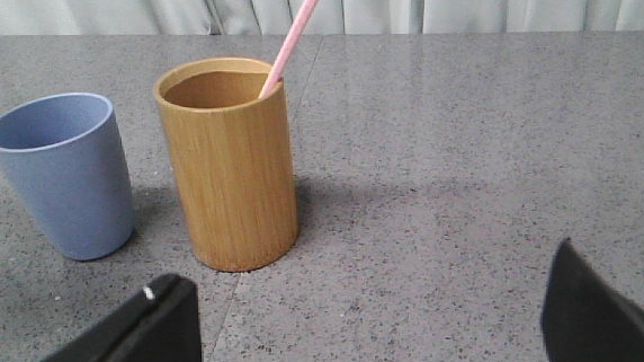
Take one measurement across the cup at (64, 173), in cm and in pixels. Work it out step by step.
True span: about 12.1 cm
Endpoints: (47, 97), (85, 260)
Span in the image = sqrt((85 - 47)^2 + (260 - 97)^2) = 167 px
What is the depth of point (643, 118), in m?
0.556
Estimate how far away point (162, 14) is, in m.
0.796
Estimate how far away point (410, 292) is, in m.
0.375
